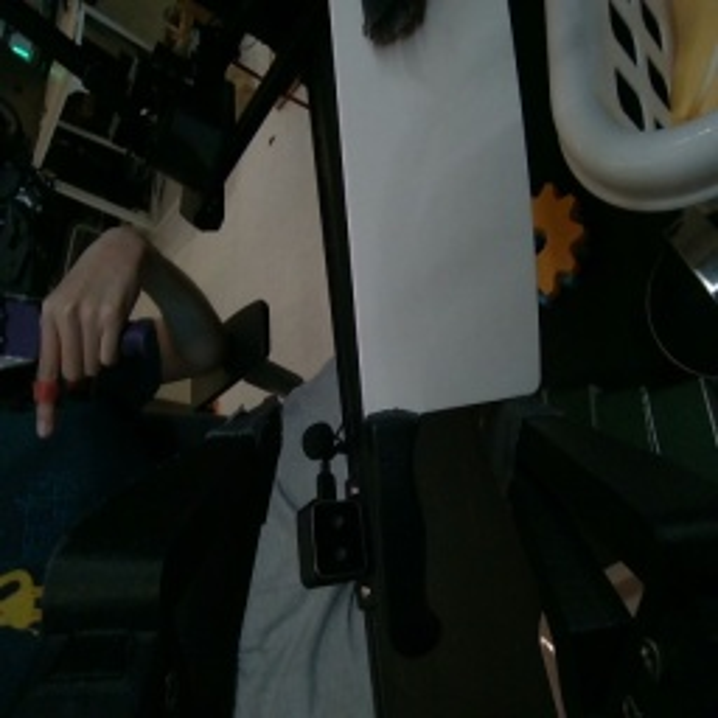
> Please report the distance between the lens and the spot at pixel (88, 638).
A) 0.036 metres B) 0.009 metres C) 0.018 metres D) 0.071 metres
D
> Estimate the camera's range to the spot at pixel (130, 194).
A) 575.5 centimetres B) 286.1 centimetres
B
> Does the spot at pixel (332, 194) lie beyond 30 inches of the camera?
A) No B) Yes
A
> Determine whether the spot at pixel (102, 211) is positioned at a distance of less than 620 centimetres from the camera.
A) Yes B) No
A
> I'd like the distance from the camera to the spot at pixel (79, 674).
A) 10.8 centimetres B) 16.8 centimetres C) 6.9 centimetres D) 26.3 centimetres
C
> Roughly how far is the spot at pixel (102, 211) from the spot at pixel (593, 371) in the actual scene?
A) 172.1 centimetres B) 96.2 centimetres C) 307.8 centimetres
C
